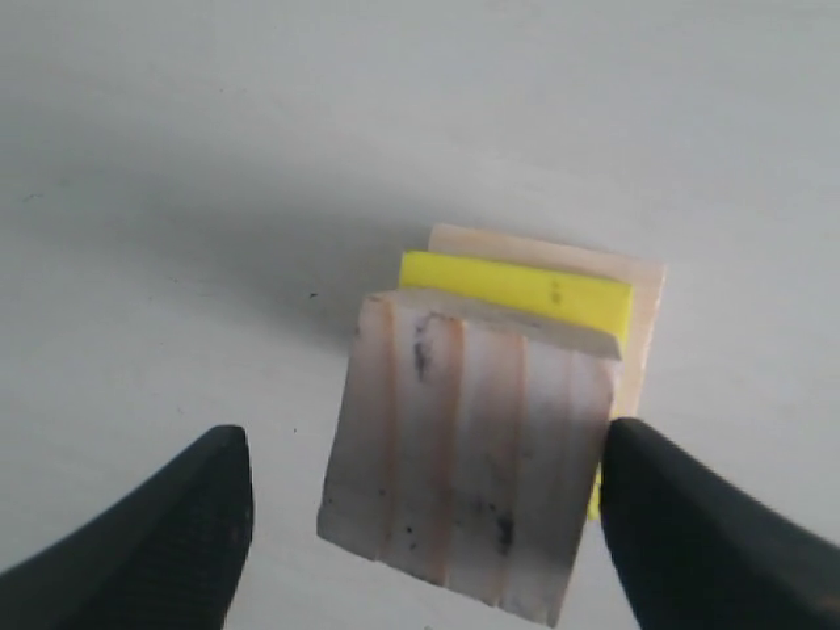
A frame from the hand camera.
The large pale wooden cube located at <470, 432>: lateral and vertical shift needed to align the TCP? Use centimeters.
Right by 0.8 cm; up by 0.9 cm

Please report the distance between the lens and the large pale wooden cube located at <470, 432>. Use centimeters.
11.5 cm

